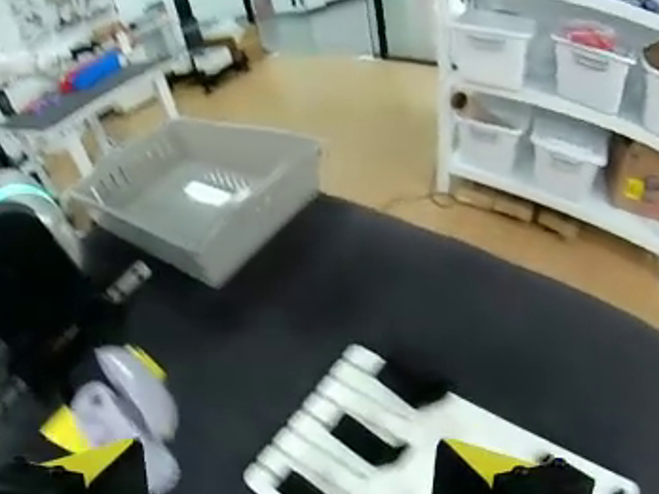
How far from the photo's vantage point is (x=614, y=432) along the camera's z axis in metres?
0.259

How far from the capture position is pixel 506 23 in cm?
119.0

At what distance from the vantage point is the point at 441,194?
1784 mm

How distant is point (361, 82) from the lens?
2959 millimetres

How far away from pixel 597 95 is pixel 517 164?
528 mm

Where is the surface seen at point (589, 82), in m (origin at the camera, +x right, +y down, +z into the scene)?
(0.870, -0.584, 1.063)

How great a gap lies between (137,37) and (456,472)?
4614mm

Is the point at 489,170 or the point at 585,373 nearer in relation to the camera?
the point at 585,373

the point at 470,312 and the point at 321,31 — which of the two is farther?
the point at 321,31

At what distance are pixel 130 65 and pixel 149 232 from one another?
5.811 ft

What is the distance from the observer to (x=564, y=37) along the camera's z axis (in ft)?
3.336

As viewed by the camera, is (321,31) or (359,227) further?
(321,31)

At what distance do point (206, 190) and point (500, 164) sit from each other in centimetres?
132.6

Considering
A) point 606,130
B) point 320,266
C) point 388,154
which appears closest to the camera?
point 320,266

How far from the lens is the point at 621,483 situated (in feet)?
0.719

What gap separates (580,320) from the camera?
352mm

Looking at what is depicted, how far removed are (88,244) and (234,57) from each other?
3.583m

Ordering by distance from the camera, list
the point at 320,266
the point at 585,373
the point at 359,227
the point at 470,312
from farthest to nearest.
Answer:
the point at 359,227 → the point at 320,266 → the point at 470,312 → the point at 585,373

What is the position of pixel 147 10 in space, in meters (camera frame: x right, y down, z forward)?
(-1.995, -2.822, 3.707)

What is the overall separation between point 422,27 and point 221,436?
142.87 inches

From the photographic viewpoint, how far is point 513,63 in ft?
3.878

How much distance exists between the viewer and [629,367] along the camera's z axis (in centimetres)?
30.1

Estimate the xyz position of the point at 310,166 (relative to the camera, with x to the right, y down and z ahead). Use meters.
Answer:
(-0.024, -0.106, 0.518)
